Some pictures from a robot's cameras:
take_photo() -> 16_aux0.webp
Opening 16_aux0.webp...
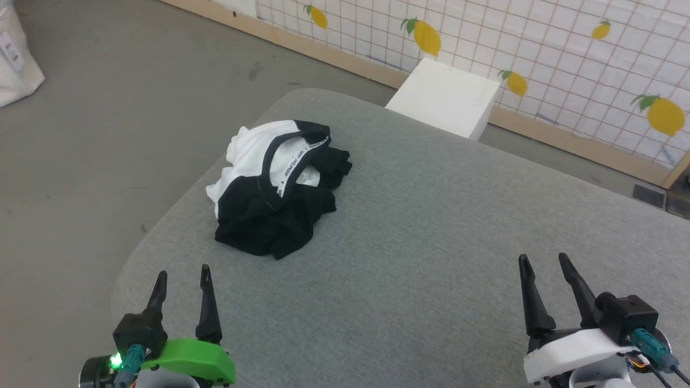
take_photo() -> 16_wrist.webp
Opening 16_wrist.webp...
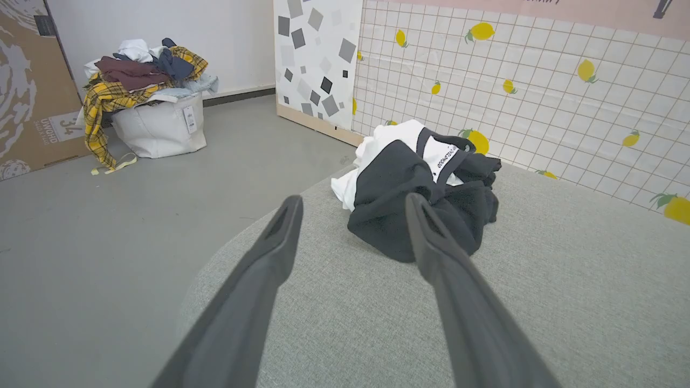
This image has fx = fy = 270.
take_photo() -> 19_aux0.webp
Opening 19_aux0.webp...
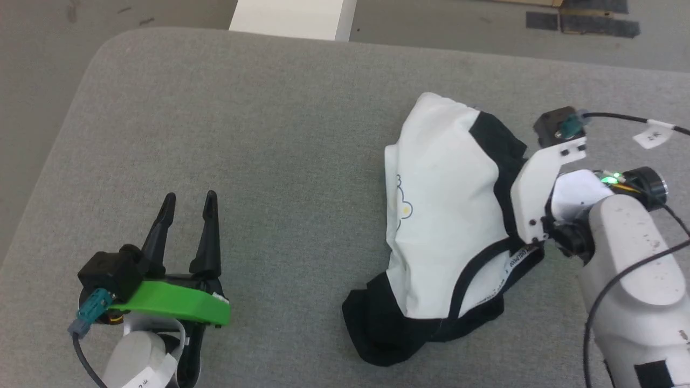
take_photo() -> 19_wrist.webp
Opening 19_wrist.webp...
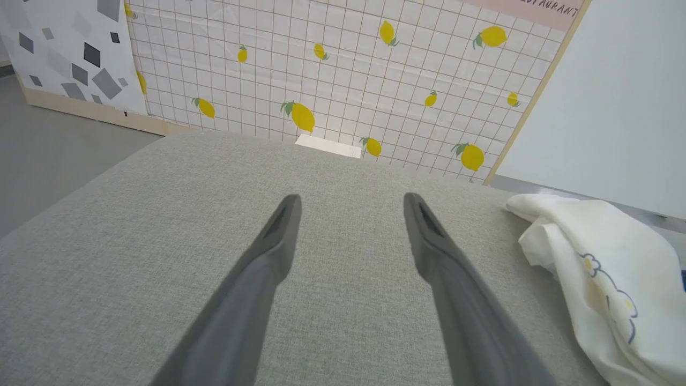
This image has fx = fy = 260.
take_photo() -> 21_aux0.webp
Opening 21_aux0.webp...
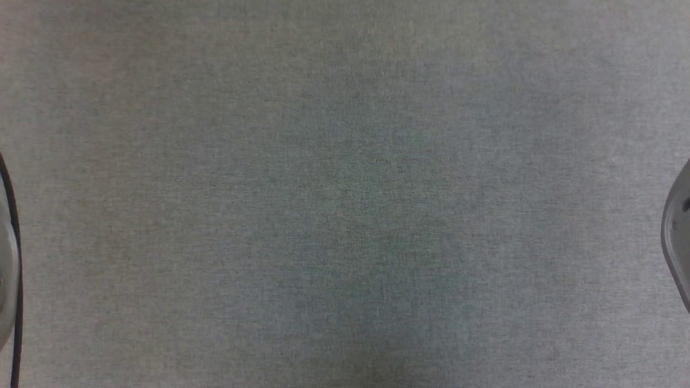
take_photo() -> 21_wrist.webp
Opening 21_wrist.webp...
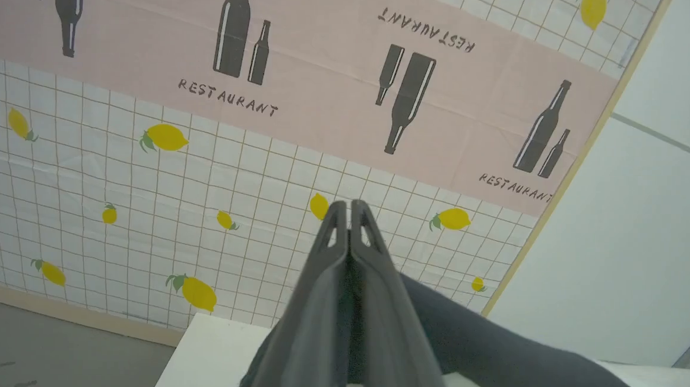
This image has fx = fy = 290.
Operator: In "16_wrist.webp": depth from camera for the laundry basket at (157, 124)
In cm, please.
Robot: The depth of the laundry basket at (157, 124) is 109.1cm.
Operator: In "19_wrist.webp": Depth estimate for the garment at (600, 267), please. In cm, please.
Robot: Seen from the camera, the garment at (600, 267) lies at a depth of 19.7cm.
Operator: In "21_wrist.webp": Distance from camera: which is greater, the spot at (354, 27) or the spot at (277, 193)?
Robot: As for the spot at (354, 27) and the spot at (277, 193), the farther away is the spot at (277, 193).
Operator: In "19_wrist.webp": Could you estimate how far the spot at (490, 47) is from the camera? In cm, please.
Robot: Along the camera's viewing axis, the spot at (490, 47) is 71.1cm out.
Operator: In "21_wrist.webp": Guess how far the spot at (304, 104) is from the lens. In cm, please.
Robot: Seen from the camera, the spot at (304, 104) lies at a depth of 52.1cm.
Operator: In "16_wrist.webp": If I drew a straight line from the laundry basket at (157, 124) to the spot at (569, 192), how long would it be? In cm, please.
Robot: In the real scene, the laundry basket at (157, 124) and the spot at (569, 192) are separated by 134.8cm, point to point.
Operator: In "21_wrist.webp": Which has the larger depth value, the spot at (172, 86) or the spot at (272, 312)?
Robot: Seen from the camera, of the spot at (172, 86) and the spot at (272, 312) the further one is the spot at (272, 312).
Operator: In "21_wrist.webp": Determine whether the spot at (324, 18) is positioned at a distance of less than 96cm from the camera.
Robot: yes
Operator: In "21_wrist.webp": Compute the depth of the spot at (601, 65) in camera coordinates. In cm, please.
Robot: The z-distance from the camera to the spot at (601, 65) is 53.0cm.
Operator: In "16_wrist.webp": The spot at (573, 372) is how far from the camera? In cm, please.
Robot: The camera depth at the spot at (573, 372) is 18.0cm.
